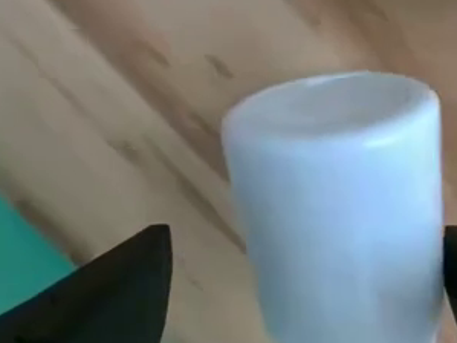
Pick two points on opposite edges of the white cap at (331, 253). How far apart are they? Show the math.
Real size: about 3.7 cm
Endpoints: (250, 256), (441, 250)
Size in pixels = sqrt((441 - 250)^2 + (256 - 250)^2) = 191 px
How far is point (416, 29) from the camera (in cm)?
10.4
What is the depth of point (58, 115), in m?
0.139
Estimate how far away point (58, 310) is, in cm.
6.7
